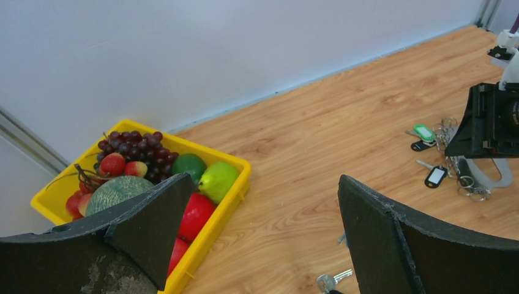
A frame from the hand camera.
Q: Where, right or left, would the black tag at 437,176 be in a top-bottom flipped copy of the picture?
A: right
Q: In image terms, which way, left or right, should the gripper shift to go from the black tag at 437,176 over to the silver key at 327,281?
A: left
